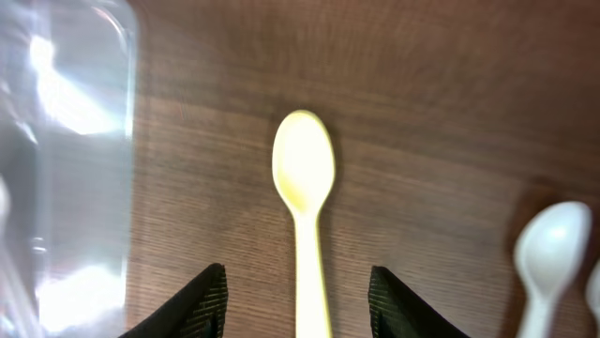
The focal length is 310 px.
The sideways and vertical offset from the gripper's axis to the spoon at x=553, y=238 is 14 cm right and 3 cm down.
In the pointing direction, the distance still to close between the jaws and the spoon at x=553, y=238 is 6 cm.
